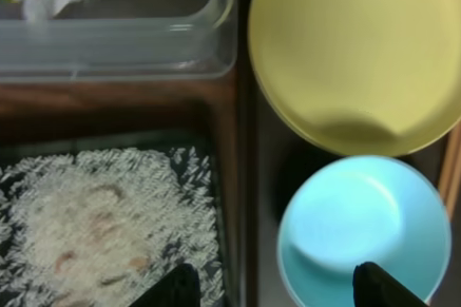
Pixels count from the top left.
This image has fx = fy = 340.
Query: From the jaws, how far left or right is the light blue bowl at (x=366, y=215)? Roughly is fine. Use a full sentence.
Result: In the left-right direction, the light blue bowl is displaced from the claw by 7 cm to the right.
